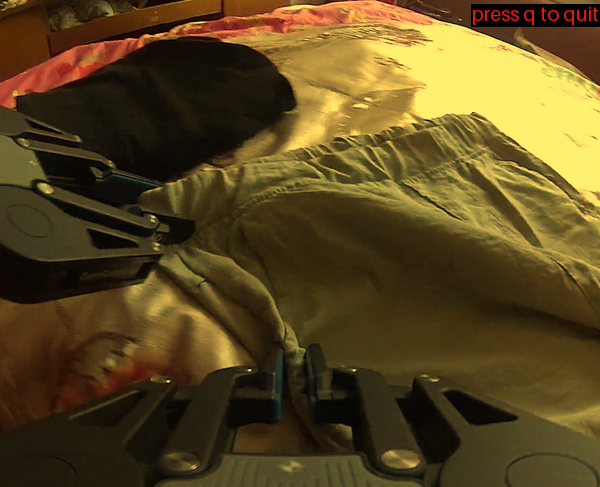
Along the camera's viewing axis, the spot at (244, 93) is 12 in out.
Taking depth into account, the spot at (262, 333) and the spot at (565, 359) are 6 in apart.
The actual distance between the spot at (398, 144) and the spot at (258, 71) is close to 6 in.
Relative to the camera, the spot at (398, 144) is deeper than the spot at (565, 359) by 4 in.
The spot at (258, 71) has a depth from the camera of 13 in.
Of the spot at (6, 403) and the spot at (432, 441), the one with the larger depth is the spot at (6, 403).
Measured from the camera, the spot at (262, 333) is 6 in away.
